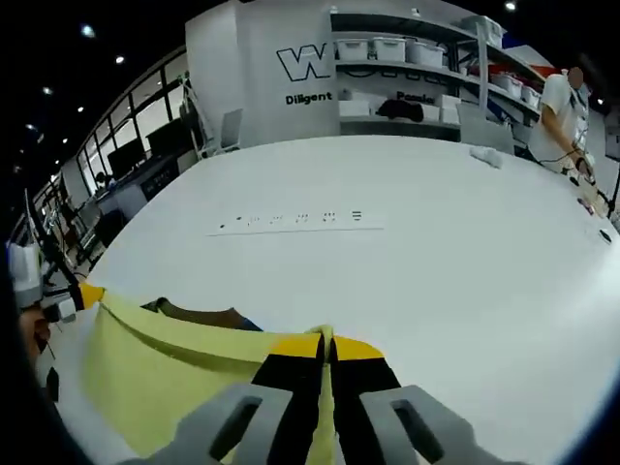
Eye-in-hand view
Point [197, 305] is how far from point [385, 203] (meters)? Answer in JSON.
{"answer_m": 0.315}
From the camera's point of view, is point [266, 235] or point [450, 389] farther away? Answer in JSON.
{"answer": "point [266, 235]"}
What's the straight distance from point [450, 389] over to point [266, 235] (meters)? Answer in JSON.
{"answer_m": 0.293}
Of point [385, 203] and point [197, 305], which lies nearer to the camera? Answer in JSON.
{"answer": "point [197, 305]"}
Figure out whether point [468, 149] or point [357, 306] is nearer the camera. Answer in JSON.
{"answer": "point [357, 306]"}
